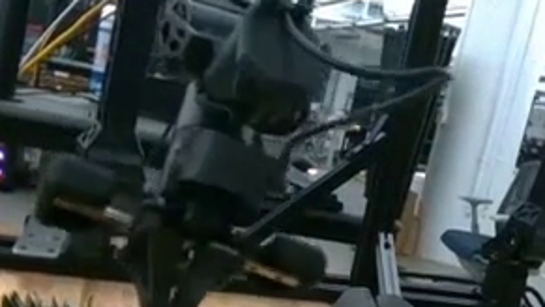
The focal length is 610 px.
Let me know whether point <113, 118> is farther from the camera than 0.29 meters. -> yes
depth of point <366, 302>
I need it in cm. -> I'd estimate 9.7 centimeters.
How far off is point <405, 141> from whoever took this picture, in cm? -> Close to 77.4 centimeters.
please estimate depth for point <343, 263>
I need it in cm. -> Point <343, 263> sits about 85.0 centimeters away.
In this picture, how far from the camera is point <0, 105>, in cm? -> Roughly 98.3 centimeters.
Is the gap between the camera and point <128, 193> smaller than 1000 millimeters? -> yes
